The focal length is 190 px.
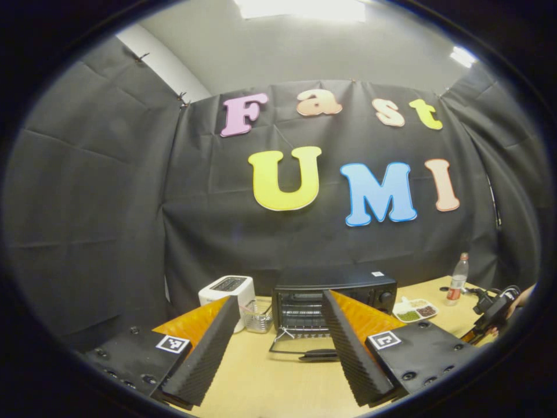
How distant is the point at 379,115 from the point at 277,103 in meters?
0.61

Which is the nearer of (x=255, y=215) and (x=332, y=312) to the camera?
(x=332, y=312)

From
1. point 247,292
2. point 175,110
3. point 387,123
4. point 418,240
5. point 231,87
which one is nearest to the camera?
point 247,292

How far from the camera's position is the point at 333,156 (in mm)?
840

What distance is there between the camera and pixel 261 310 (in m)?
0.57

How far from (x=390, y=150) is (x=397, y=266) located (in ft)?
2.15

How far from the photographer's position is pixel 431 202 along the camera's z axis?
0.70m

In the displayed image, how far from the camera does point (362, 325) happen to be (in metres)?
0.08

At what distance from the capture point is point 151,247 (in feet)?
2.40

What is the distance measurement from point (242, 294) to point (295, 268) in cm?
23.1

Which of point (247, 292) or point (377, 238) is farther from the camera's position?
point (377, 238)

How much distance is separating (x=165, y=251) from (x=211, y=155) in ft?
2.16

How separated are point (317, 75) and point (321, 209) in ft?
7.78

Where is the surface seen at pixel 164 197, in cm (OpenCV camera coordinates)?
(-65.8, -7.8, 92.6)

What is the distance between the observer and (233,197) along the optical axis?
86.9cm

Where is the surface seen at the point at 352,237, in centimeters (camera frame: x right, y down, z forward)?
(32.8, 14.0, 76.7)

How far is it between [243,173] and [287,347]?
2.767 ft

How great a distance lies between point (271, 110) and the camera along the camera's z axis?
0.96 metres

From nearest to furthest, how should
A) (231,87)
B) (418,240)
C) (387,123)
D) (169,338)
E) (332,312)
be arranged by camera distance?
(169,338)
(332,312)
(418,240)
(387,123)
(231,87)

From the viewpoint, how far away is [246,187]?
869 millimetres

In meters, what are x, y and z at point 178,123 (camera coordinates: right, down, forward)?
(-0.683, -0.672, 1.021)

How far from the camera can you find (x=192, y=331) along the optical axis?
0.08m

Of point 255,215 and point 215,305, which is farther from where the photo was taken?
point 255,215
